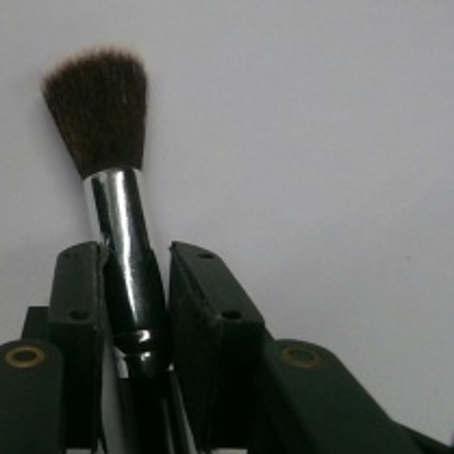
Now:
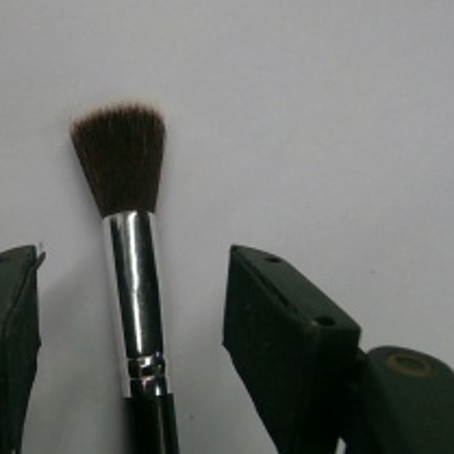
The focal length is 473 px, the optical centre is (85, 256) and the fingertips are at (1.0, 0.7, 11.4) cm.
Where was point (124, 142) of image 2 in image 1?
[100, 91]
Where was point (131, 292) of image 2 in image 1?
[121, 258]
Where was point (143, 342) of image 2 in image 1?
[138, 313]
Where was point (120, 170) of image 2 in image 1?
[98, 124]
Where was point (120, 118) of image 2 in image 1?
[93, 65]
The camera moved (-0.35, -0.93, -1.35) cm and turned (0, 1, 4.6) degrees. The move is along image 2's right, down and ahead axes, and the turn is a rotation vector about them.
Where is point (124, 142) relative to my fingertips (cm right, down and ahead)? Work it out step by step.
Match in image 1: (100, 91)
Lens distortion: small
Corrected for the turn = (100, 91) rotated by (0, -1, -4.6) degrees = (78, 91)
Shift in y = 91 - 142 = -51 px
Pixels from centre = 91 - 256 = -165 px
Depth = (focal length · move down - pixels from centre · move ahead) / shift = (473 · (-0.93) - (-165) · (-1.35)) / (-51) = (-439.89 - 222.75) / (-51) = -662.64 / (-51) = 13.0 cm
Right of the camera = (x - centre x) · depth / focal length = (124 - 85) · 13.0 / 473 = 1.1 cm
Down from the camera = (y - centre y) · depth / focal length = (142 - 256) · 13.0 / 473 = -3.1 cm
From the fingertips = (right, down, depth) - fingertips = (1.1, -3.1, 13.0) - (1.0, 0.7, 11.4) = (0.1, -3.8, 1.6) cm
If I closed now, would that point be between the fingertips? no
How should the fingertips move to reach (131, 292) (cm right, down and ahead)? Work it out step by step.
Match in image 1: (121, 258)
Lens distortion: small
Corrected for the turn = (121, 258) rotated by (0, -1, -4.6) degrees = (113, 255)
Shift in y = 255 - 292 = -37 px
Pixels from centre = 255 - 256 = -1 px
Depth = (focal length · move down - pixels from centre · move ahead) / shift = (473 · (-0.93) - (-1) · (-1.35)) / (-37) = (-439.89 - 1.35) / (-37) = -441.24 / (-37) = 11.9 cm
Right of the camera = (x - centre x) · depth / focal length = (131 - 85) · 11.9 / 473 = 1.2 cm
Down from the camera = (y - centre y) · depth / focal length = (292 - 256) · 11.9 / 473 = 0.9 cm
From the fingertips = (right, down, depth) - fingertips = (1.2, 0.9, 11.9) - (1.0, 0.7, 11.4) = (0.2, 0.2, 0.5) cm
If I closed now, would that point be between the fingertips? yes
